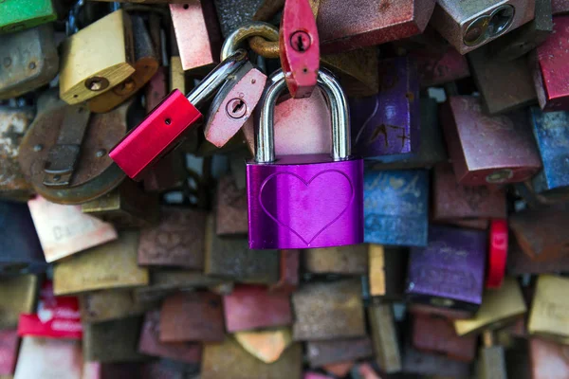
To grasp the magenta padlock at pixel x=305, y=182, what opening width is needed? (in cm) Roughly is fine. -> Approximately 4 centimeters
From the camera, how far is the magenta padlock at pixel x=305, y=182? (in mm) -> Approximately 274 millimeters
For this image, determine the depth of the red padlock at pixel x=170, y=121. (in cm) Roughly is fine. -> Approximately 27 centimeters
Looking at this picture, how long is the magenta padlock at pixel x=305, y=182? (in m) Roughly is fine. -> Approximately 0.06 meters
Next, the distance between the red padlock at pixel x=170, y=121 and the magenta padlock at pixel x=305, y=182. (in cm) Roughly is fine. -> Approximately 5 centimeters
